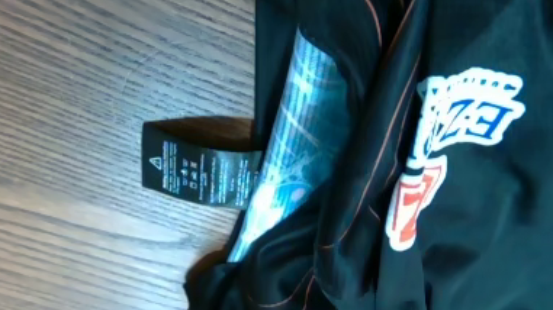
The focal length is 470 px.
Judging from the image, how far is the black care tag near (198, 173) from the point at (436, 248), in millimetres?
91 mm.

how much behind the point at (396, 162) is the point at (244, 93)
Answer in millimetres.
30 mm.

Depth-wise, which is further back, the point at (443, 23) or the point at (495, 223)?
The point at (495, 223).

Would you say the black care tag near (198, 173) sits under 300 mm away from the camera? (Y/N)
Y.

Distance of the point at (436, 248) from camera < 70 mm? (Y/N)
N.

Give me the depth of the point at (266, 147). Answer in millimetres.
172 mm.

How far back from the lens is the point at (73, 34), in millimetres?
154 mm.

